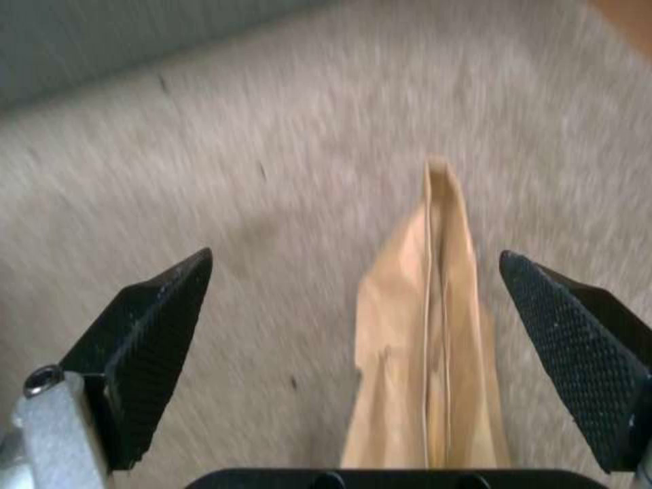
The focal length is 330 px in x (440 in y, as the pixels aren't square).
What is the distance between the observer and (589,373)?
0.267 ft

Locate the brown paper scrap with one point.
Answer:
(428,354)
